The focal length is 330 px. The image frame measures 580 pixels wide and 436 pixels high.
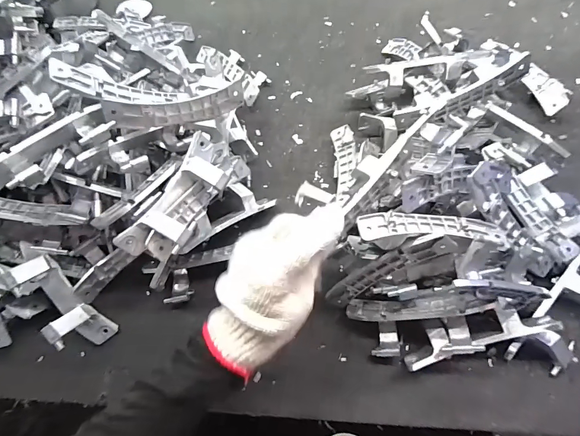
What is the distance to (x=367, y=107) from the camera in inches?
20.86

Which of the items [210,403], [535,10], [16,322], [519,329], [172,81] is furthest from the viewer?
[535,10]

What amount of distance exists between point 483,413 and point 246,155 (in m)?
0.42

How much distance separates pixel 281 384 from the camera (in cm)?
37.3

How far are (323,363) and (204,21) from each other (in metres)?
0.64

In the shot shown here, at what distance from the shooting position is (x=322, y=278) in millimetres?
425

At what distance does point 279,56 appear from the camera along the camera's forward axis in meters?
0.60

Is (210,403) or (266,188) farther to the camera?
(266,188)

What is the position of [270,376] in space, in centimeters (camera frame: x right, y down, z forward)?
(-2.2, 17.9, 37.8)

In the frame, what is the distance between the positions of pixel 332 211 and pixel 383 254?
9.4 cm

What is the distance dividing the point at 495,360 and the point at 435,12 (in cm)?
59.3

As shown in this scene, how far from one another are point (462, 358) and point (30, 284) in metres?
0.50

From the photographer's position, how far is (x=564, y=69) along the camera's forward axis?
0.54 m

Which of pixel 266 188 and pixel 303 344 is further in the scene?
pixel 266 188

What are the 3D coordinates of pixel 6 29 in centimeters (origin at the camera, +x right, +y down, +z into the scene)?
(-31.6, -21.0, 37.3)

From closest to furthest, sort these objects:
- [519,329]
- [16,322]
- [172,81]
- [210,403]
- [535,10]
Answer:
[210,403], [519,329], [16,322], [172,81], [535,10]

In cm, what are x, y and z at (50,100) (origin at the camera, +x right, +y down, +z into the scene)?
(-26.9, -13.2, 37.6)

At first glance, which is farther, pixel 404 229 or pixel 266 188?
pixel 266 188

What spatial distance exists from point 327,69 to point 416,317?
428 mm

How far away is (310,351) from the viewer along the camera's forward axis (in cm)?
39.0

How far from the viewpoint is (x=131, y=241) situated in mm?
344

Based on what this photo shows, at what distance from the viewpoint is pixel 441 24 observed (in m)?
0.61

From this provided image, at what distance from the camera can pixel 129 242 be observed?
0.34m
